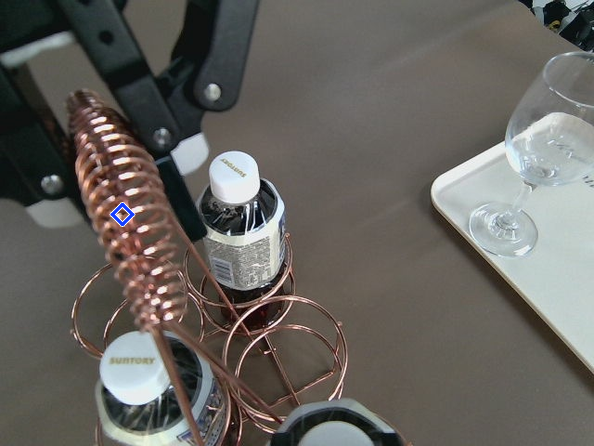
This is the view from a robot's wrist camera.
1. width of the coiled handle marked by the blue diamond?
1.9 centimeters.
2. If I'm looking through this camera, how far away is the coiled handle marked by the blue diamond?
10.9 centimeters.
